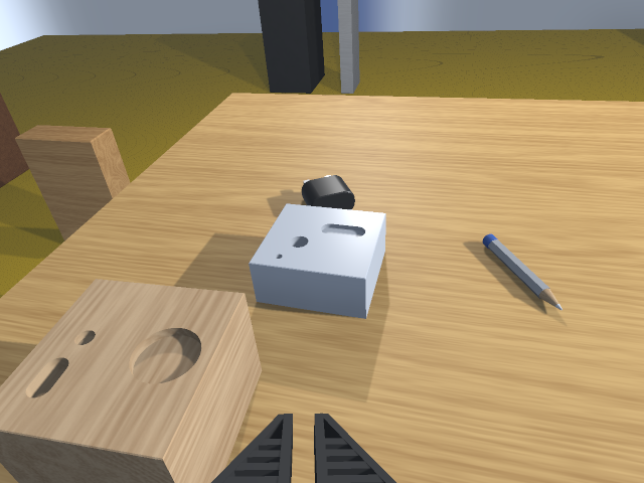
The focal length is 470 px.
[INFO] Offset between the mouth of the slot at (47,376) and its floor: 0.7 cm
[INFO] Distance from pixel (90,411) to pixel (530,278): 28.4 cm
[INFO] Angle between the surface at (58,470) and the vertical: 0°
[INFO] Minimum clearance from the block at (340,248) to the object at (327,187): 3.1 cm
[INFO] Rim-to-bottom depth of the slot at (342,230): 0.4 cm
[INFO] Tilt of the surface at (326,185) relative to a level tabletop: 0°
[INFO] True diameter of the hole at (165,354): 3.4 cm
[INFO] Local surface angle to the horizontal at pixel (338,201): 90°
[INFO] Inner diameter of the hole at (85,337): 1.0 cm
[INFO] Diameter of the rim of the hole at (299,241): 1.4 cm
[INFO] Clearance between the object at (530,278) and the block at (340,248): 7.8 cm
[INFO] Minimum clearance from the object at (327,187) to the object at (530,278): 11.7 cm
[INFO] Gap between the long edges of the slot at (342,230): 1.3 cm
